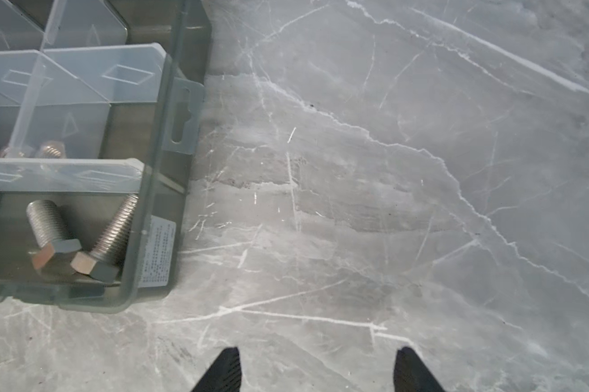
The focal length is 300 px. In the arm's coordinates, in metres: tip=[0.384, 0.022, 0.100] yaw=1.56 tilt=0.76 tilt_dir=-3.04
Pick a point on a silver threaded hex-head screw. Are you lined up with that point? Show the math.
Silver threaded hex-head screw: pixel (98, 263)
Going straight down, the gripper lands at: (329, 327)
Gap right in the image ~ -0.129 m
Gap up in the image ~ 0.034 m
Image right, in the arm's axes = (cos(yaw), sin(yaw)) = (cos(1.56), sin(1.56)) = (0.011, 1.000)
Image up, in the arm's axes = (-sin(yaw), cos(yaw)) = (-1.000, 0.011)
Move = gap right * image right + gap up * image up = -0.129 * (0.011, 1.000) + 0.034 * (-1.000, 0.011) = (-0.035, -0.129) m
New position = tip + move = (0.384, 0.022) + (-0.035, -0.129) = (0.349, -0.107) m
Length of the move = sqrt((-0.035)**2 + (-0.129)**2) = 0.134 m
Lined up (within 0.02 m)? 0.134 >= 0.02, so no
